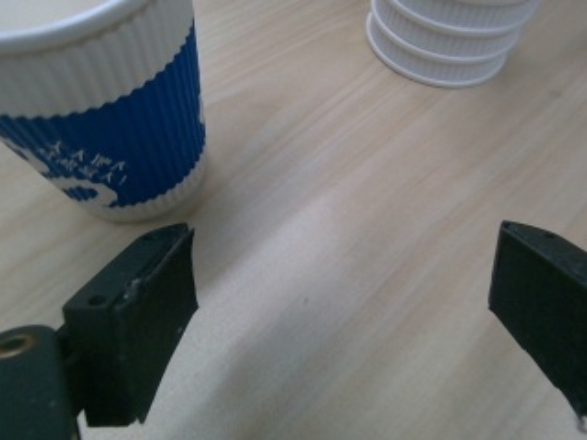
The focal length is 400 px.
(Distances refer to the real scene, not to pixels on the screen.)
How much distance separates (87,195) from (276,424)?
9.8 cm

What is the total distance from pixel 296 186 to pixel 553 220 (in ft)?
0.366

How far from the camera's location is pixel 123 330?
0.067 metres

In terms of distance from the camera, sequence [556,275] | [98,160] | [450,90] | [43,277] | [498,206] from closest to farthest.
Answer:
[556,275] < [98,160] < [43,277] < [498,206] < [450,90]

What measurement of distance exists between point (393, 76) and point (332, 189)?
80 mm

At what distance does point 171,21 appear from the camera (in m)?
0.102

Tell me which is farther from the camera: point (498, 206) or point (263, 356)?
point (498, 206)

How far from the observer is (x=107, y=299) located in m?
0.068

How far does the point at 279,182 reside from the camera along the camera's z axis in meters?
0.173

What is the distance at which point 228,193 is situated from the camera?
0.170 meters

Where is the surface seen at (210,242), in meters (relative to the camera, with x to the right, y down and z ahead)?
(-0.033, 0.009, 0.158)

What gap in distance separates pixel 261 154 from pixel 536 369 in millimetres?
136

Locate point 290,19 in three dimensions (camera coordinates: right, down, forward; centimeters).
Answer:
(-0.1, -11.4, 22.6)

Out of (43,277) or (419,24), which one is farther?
(419,24)

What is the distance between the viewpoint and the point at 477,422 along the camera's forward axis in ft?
0.423

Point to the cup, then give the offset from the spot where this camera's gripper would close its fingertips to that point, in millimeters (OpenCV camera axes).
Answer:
(88, 110), offset (-65, -35, -11)

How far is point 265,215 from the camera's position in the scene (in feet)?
0.541

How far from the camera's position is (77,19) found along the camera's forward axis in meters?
0.084
